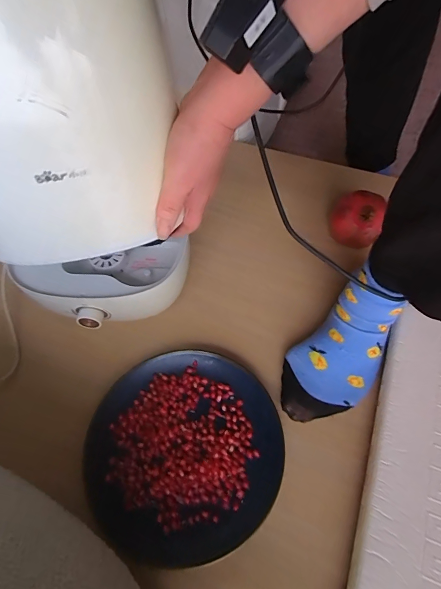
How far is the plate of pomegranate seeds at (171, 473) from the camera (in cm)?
38.8
